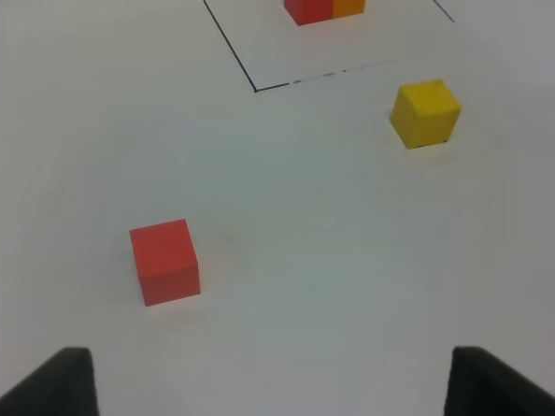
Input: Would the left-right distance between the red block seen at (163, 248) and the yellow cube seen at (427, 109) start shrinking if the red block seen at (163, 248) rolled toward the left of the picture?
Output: no
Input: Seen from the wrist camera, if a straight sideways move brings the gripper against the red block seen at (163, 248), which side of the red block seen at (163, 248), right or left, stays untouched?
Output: left
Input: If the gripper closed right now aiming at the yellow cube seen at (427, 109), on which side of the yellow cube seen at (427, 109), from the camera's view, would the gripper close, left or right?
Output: left
